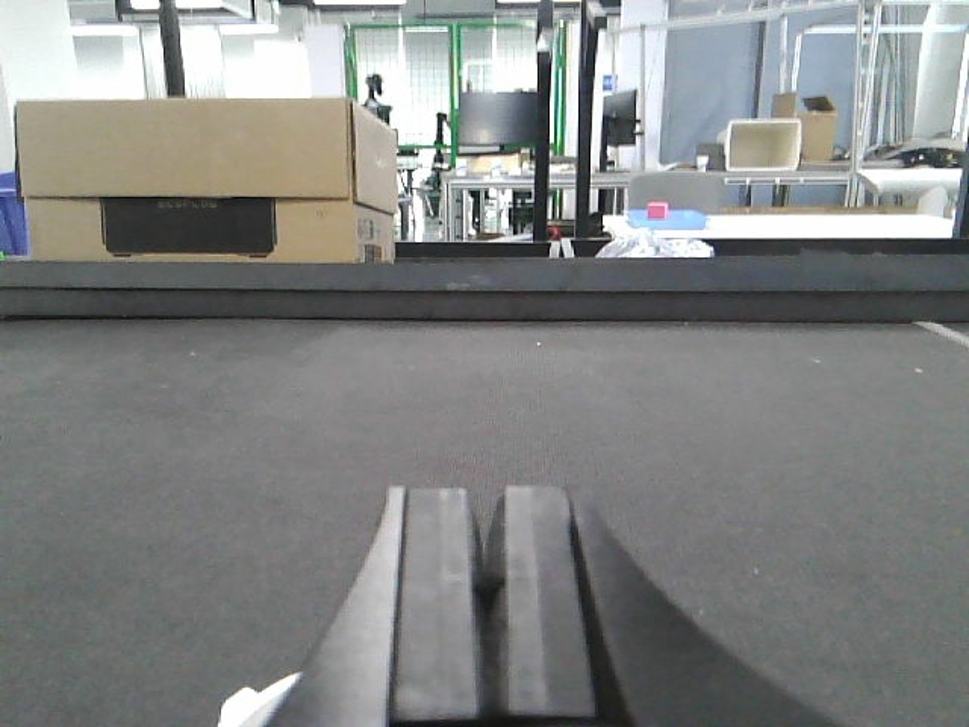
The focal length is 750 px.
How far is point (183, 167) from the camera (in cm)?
99.7
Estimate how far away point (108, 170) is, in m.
1.005
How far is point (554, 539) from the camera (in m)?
0.099
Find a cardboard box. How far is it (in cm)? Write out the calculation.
Pixel: (288, 180)
Edges: (206, 100), (206, 259)
Size in the image = 259 − 100 = 159 px
Real size ≈ 20.8 cm
Distance from the camera = focal length × real size / size in the image = 750 × 20.8 / 159 = 98.1 cm
